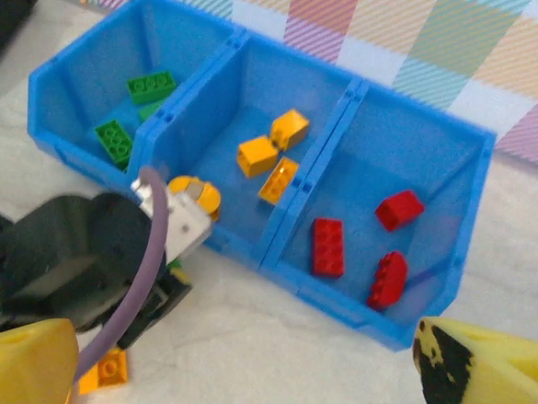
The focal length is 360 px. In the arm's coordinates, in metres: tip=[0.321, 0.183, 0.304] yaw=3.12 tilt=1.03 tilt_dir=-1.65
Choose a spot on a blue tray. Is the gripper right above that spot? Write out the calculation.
Blue tray: at (375, 144)
Spot straight below the gripper: (214, 403)
Offset right in the image ≈ 0.192 m
Offset up in the image ≈ 0.283 m
Image right, in the arm's axes = (cos(yaw), sin(yaw)) = (cos(3.12), sin(3.12)) = (-1.000, 0.022)
Image up, in the arm's axes = (-sin(yaw), cos(yaw)) = (-0.022, -1.000)
Move = offset right × image right + offset up × image up = 0.192 × (-1.000, 0.022) + 0.283 × (-0.022, -1.000) = (-0.198, -0.279) m
Goal = tip + move = (0.321, 0.183) + (-0.198, -0.279) = (0.123, -0.096) m
Distance to move = √((-0.198)² + (-0.279)²) = 0.342 m
Lined up (within 0.02 m)? 0.342 ≥ 0.02, so no
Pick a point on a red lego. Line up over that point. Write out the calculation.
Red lego: at (328, 231)
Spot straight below the gripper: (214, 403)
Offset right in the image ≈ 0.122 m
Offset up in the image ≈ 0.169 m
Image right, in the arm's axes = (cos(yaw), sin(yaw)) = (cos(3.12), sin(3.12)) = (-1.000, 0.022)
Image up, in the arm's axes = (-sin(yaw), cos(yaw)) = (-0.022, -1.000)
Move = offset right × image right + offset up × image up = 0.122 × (-1.000, 0.022) + 0.169 × (-0.022, -1.000) = (-0.126, -0.166) m
Goal = tip + move = (0.321, 0.183) + (-0.126, -0.166) = (0.195, 0.017) m
Distance to move = √((-0.126)² + (-0.166)²) = 0.208 m
Lined up before moving (within 0.02 m)? 0.208 ≥ 0.02, so no
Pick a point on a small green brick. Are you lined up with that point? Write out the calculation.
Small green brick: at (118, 144)
Spot straight below the gripper: (214, 403)
Offset right in the image ≈ -0.130 m
Offset up in the image ≈ 0.279 m
Image right, in the arm's axes = (cos(yaw), sin(yaw)) = (cos(3.12), sin(3.12)) = (-1.000, 0.022)
Image up, in the arm's axes = (-sin(yaw), cos(yaw)) = (-0.022, -1.000)
Move = offset right × image right + offset up × image up = -0.130 × (-1.000, 0.022) + 0.279 × (-0.022, -1.000) = (0.124, -0.282) m
Goal = tip + move = (0.321, 0.183) + (0.124, -0.282) = (0.445, -0.099) m
Distance to move = √(0.124² + (-0.282)²) = 0.308 m
Lined up (within 0.02 m)? 0.308 ≥ 0.02, so no
